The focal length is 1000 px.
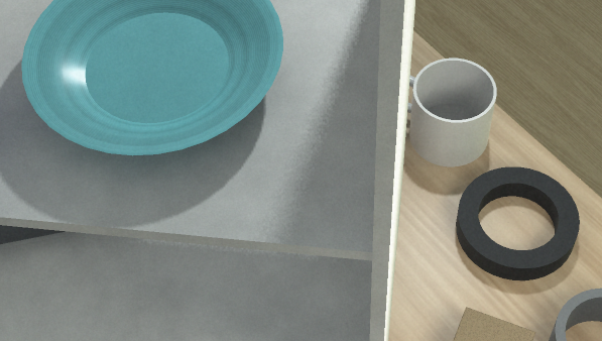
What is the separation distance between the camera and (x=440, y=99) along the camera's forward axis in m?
1.06

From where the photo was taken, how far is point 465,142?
3.259 feet

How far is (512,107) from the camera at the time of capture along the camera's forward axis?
1964 mm

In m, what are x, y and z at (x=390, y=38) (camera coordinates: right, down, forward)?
(0.034, -0.050, 0.379)

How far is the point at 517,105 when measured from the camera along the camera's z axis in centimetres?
196.7

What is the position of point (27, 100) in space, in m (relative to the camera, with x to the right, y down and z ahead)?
(-0.161, -0.041, 0.583)

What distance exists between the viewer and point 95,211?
1.761ft

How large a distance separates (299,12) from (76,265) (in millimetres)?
271

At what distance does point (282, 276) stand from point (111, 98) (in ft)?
0.72

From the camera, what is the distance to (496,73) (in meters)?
2.02

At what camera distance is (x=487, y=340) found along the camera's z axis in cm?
87.9

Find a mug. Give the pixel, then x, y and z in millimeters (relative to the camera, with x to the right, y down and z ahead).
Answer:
[451,100], at (159, -74, 1061)

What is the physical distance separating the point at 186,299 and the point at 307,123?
21.8cm

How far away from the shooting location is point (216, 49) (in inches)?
23.35
